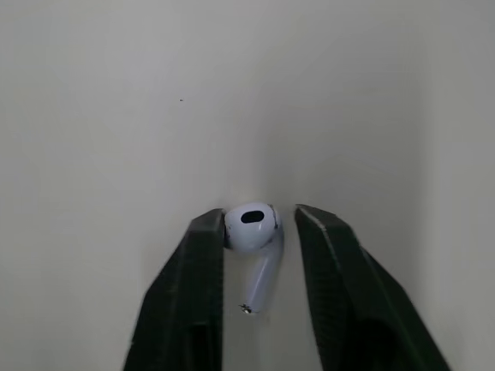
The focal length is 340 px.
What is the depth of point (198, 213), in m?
0.11
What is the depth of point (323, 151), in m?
0.11
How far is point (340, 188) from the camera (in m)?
0.11
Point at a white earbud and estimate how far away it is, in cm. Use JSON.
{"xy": [254, 232], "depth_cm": 10.1}
